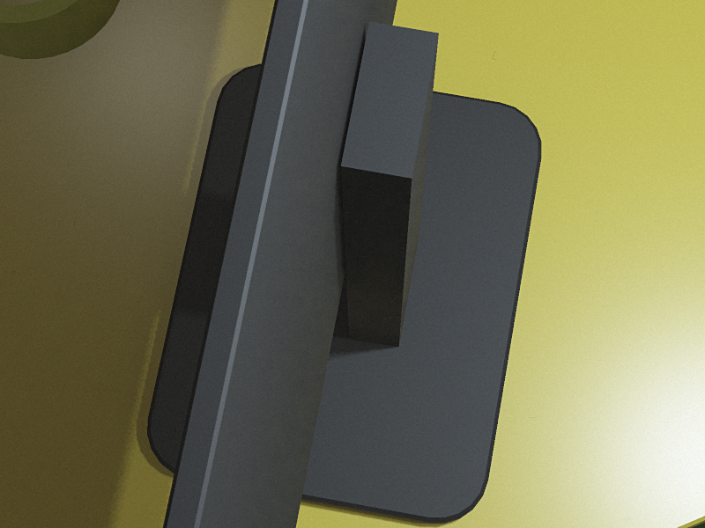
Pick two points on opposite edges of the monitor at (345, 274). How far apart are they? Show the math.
Real size ≈ 16.9 cm
Edges: (185, 248), (517, 302)
Size in the image = √((517 - 185)² + (302 - 248)²) = 336 px
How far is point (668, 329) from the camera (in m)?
0.869
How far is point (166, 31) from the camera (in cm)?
91.4
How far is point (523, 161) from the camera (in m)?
0.882
